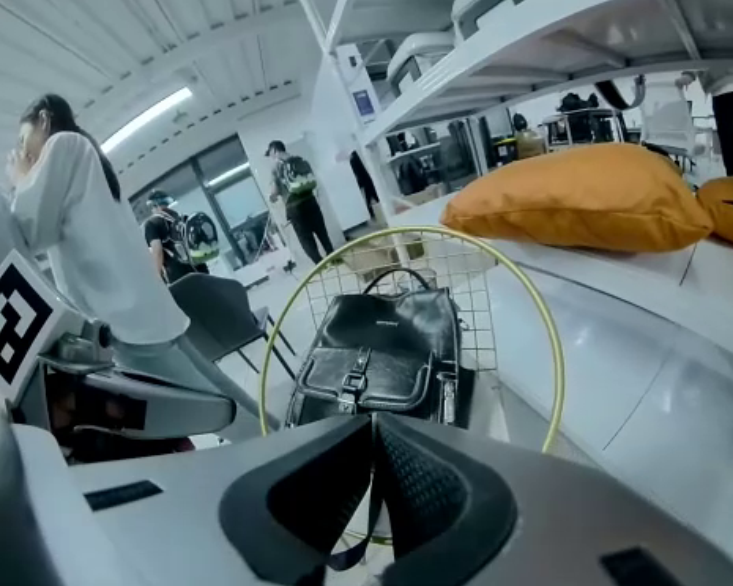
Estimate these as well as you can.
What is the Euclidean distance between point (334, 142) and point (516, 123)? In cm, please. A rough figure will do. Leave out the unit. 429
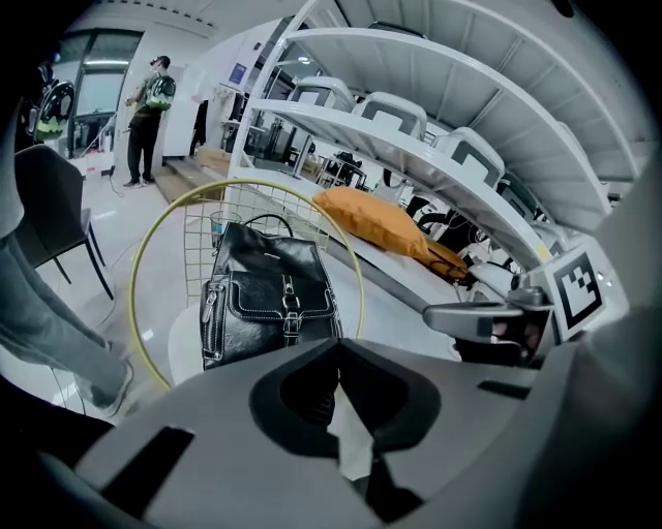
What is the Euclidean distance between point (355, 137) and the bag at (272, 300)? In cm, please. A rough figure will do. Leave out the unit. 89
